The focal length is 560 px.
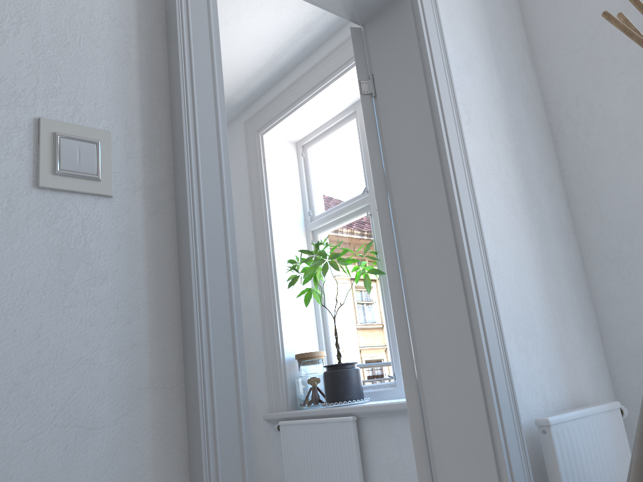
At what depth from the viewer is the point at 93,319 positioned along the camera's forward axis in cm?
92

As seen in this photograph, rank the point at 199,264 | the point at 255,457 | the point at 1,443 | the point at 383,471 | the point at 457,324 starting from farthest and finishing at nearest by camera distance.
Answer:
1. the point at 255,457
2. the point at 383,471
3. the point at 457,324
4. the point at 199,264
5. the point at 1,443

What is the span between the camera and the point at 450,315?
1587 millimetres

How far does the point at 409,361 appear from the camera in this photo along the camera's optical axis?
1.68 m

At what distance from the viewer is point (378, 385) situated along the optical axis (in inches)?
132

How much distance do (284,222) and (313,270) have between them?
0.54 metres

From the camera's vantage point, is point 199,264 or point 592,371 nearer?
point 199,264

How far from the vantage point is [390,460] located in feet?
9.17

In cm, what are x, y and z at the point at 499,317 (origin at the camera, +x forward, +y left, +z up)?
(158, -51, -20)

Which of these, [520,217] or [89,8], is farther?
[520,217]

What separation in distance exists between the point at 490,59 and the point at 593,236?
78cm

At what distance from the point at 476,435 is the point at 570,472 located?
29cm

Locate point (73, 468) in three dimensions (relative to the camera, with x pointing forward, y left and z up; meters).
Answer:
(0.84, 0.38, -0.34)

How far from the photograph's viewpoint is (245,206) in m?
4.05

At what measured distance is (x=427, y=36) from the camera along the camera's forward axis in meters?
1.77

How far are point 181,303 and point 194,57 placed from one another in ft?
1.67

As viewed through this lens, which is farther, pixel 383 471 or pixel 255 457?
pixel 255 457

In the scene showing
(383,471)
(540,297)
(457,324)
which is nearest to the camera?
(457,324)

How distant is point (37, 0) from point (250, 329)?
9.99 feet

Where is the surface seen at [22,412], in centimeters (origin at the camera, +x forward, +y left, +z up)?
(82, 44, -25)

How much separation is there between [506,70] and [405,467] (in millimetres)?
1875

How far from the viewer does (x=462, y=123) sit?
1846mm

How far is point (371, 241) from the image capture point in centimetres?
341
